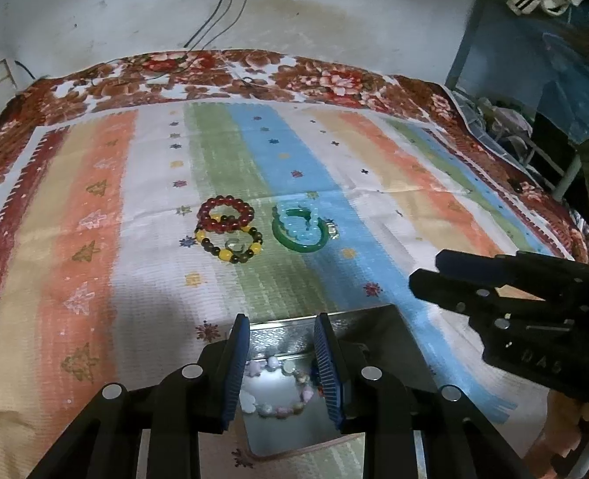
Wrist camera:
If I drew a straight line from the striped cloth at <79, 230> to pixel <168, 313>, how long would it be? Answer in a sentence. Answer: The Euclidean distance from the striped cloth at <79, 230> to pixel <168, 313> measures 183 mm.
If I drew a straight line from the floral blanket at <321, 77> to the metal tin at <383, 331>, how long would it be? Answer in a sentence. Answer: The Euclidean distance from the floral blanket at <321, 77> to the metal tin at <383, 331> measures 944 mm.
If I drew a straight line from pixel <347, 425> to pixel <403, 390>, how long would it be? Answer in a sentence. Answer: The Euclidean distance from pixel <347, 425> to pixel <403, 390> measures 19 mm.
